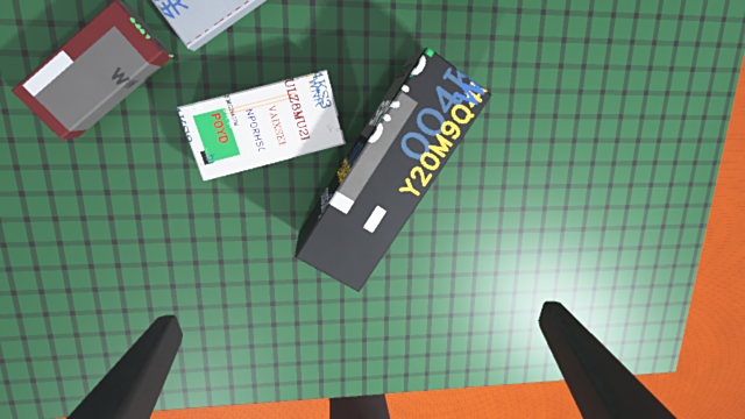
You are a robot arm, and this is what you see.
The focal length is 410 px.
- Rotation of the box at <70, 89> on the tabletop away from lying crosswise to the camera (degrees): 38 degrees
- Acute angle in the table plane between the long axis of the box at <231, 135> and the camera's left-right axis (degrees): 14 degrees
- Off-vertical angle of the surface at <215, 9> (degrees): 90 degrees
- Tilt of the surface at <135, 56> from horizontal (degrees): 0 degrees
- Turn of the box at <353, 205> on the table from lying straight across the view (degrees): 57 degrees
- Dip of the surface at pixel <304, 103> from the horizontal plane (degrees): 0 degrees
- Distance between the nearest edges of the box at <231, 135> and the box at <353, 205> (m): 0.005 m
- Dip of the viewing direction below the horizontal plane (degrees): 74 degrees
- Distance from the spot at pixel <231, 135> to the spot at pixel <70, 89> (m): 0.065 m
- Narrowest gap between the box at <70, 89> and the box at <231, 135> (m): 0.020 m
